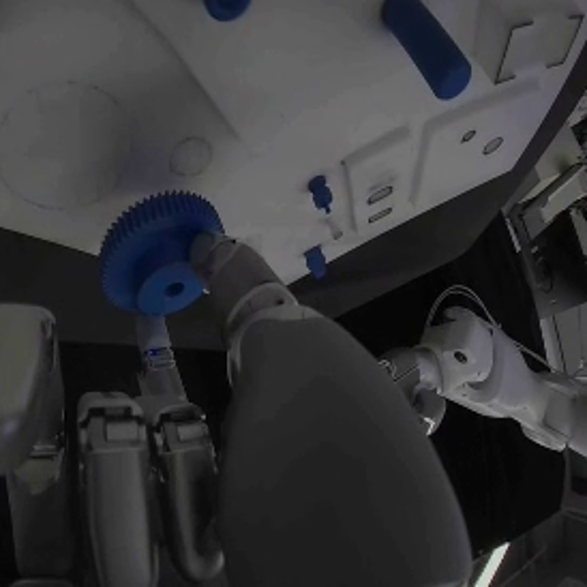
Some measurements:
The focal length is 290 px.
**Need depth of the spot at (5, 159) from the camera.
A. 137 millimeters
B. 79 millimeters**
B.

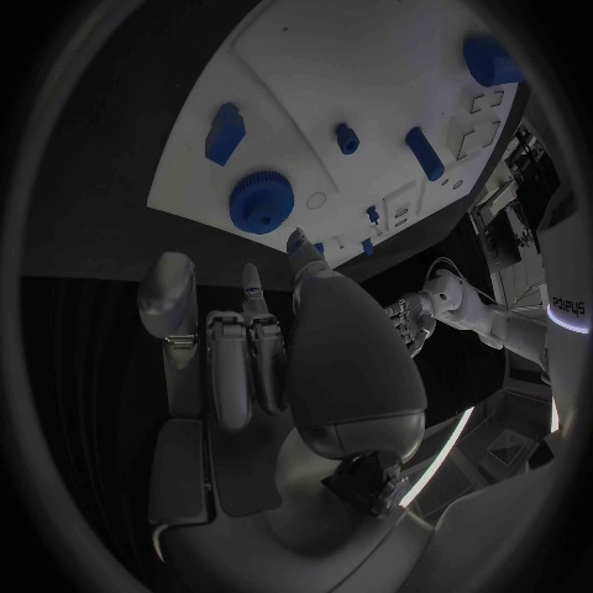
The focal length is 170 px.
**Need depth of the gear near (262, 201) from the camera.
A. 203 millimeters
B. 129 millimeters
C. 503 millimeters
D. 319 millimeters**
B.

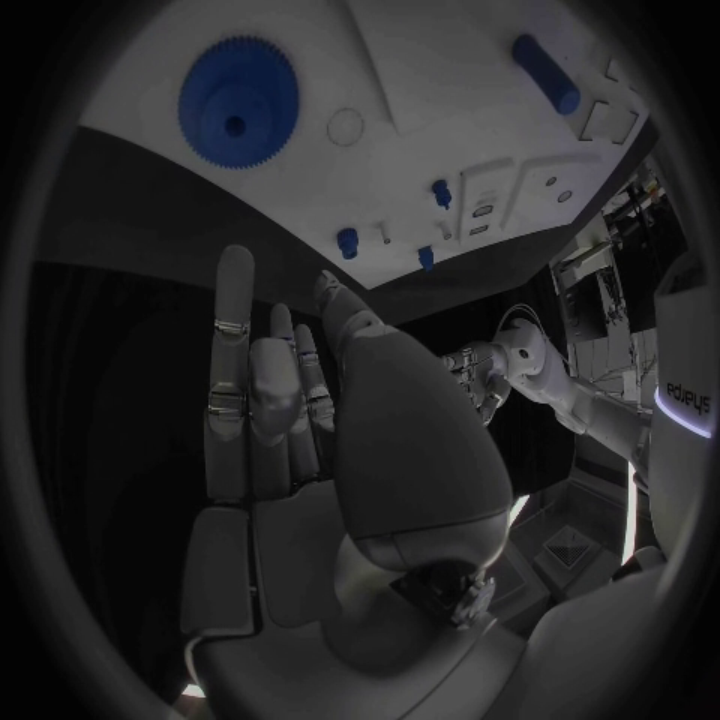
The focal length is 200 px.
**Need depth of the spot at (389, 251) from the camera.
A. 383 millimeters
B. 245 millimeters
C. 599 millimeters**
B.

